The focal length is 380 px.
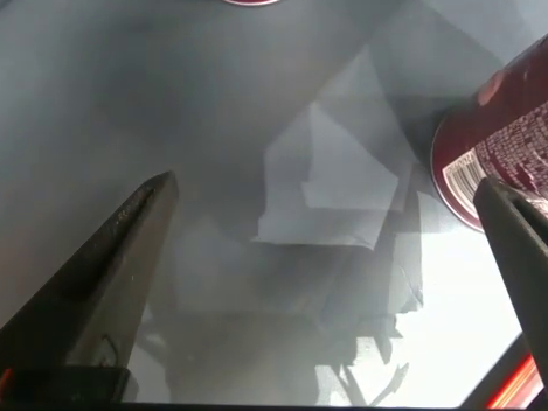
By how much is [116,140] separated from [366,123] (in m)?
0.115

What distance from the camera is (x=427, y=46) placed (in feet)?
0.607

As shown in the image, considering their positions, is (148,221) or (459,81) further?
(459,81)

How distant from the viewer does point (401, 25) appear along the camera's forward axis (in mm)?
187

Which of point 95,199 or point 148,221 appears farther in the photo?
point 95,199

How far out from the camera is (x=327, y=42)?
18.8cm

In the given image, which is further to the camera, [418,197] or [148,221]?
[418,197]

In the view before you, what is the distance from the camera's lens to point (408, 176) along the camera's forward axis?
17.0 centimetres

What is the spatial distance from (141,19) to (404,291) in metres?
0.178

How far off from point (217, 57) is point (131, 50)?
4.1cm

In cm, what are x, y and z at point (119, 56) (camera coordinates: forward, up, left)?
(18.7, 7.1, 7.3)

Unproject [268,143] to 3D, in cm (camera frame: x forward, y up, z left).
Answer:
(17.7, 2.9, 0.2)

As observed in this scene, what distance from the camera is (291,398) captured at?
0.153 metres

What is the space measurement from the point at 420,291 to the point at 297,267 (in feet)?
0.175

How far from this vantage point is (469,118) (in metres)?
0.137

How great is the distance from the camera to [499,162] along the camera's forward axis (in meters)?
0.120

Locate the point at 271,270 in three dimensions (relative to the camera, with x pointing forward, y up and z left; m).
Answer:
(0.164, -0.028, 0.001)

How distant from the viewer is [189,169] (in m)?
0.174

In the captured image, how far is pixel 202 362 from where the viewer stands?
158 mm

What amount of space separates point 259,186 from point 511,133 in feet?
0.326
